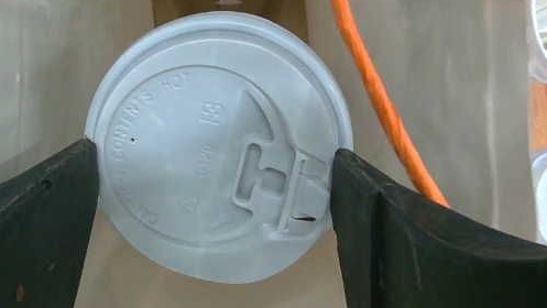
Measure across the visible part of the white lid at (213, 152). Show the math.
Real span ≈ 8.3 cm
Endpoints: (181, 272), (251, 16)
Span in the image = √((251 - 181)² + (272 - 16)²) = 265 px
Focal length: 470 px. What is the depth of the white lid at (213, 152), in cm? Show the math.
Depth = focal length × real span / span in the image = 470 × 8.3 / 265 = 14.7 cm
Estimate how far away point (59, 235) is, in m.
0.115
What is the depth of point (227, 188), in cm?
14.6
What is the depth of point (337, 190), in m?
0.133
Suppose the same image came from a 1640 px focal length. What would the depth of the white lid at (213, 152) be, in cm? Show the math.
Depth = focal length × real span / span in the image = 1640 × 8.3 / 265 = 51.4 cm
